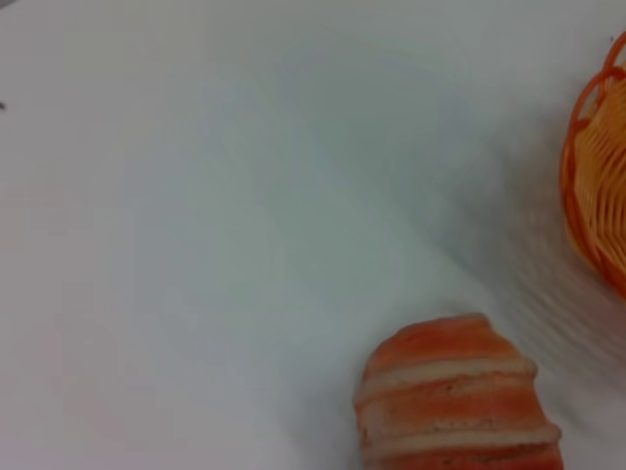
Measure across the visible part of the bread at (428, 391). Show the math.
True size: about 5.8 cm
Endpoints: (355, 391), (535, 391)
Apparent size = 535 - 355 = 180 px
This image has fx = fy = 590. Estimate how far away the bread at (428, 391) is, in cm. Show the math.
Depth = focal length * true size / apparent size = 590 * 5.8 / 180 = 19.0 cm
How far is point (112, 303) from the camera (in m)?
0.243
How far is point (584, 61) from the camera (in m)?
0.304
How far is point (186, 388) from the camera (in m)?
0.228
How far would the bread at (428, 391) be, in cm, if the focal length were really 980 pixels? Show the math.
Depth = focal length * true size / apparent size = 980 * 5.8 / 180 = 31.6 cm
